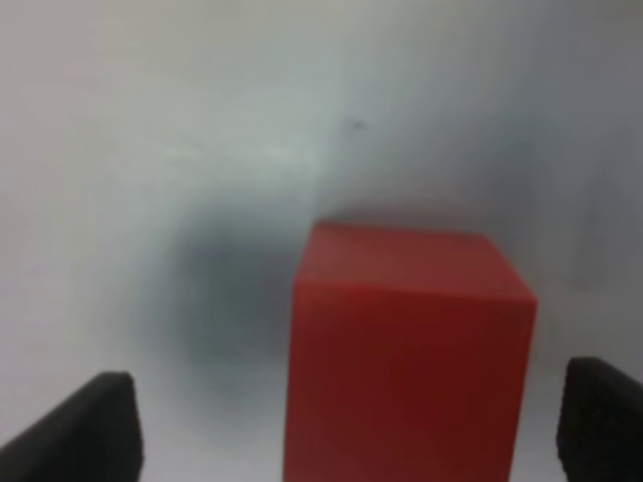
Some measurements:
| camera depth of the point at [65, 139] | 13 cm |
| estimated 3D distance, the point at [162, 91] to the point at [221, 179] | 2 cm |
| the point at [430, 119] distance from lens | 13 cm |
